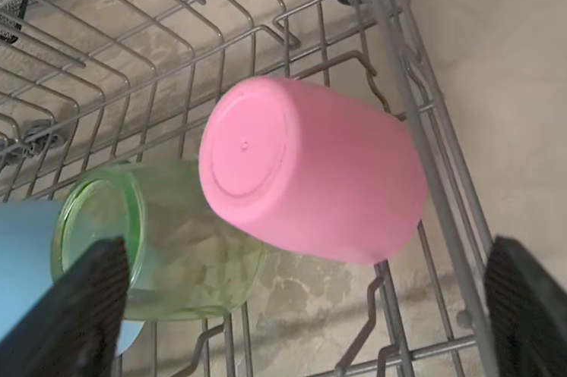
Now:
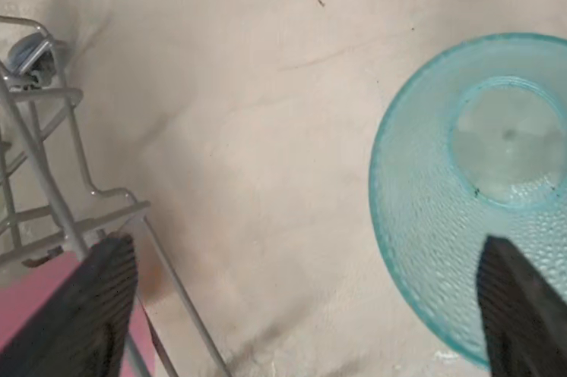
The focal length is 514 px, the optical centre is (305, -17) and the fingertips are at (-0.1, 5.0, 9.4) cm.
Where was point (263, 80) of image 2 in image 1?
[545, 62]
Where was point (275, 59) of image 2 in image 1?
[561, 49]
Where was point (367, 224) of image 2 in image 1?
out of view
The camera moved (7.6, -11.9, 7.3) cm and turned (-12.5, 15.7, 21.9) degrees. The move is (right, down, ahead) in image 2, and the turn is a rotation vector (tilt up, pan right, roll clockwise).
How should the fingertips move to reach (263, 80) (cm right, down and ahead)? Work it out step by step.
Match in image 1: (545, 62)
Lens distortion: small
Corrected for the turn = (545, 62) rotated by (12.5, -15.7, -21.9) degrees = (383, -113)
Disparity in y = -113 - 80 = -193 px
Pixels from centre = -113 - (-17) = -96 px
Depth = (focal length × move down - pixels from centre × move ahead) / disparity = (514 × (-11.9) - (-96) × 7.3) / (-193) = (-6116.6 - (-700.8)) / (-193) = -5415.8 / (-193) = 28.1 cm
Right of the camera ≈ -2.3 cm
Down from the camera ≈ 5.0 cm
Offset = (right, down, depth) - fingertips = (-2.3, 5.0, 28.1) - (-0.1, 5.0, 9.4) = (-2.2, 0.0, 18.7) cm
Between the fingers? no
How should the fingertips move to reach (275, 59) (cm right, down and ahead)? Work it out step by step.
Match in image 1: (561, 49)
Lens distortion: small
Corrected for the turn = (561, 49) rotated by (12.5, -15.7, -21.9) degrees = (393, -130)
Disparity in y = -130 - 59 = -189 px
Pixels from centre = -130 - (-17) = -113 px
Depth = (focal length × move down - pixels from centre × move ahead) / disparity = (514 × (-11.9) - (-113) × 7.3) / (-189) = (-6116.6 - (-824.9)) / (-189) = -5291.7 / (-189) = 28.0 cm
Right of the camera ≈ -1.6 cm
Down from the camera ≈ 3.9 cm
Offset = (right, down, depth) - fingertips = (-1.6, 3.9, 28.0) - (-0.1, 5.0, 9.4) = (-1.5, -1.1, 18.6) cm
Between the fingers? no
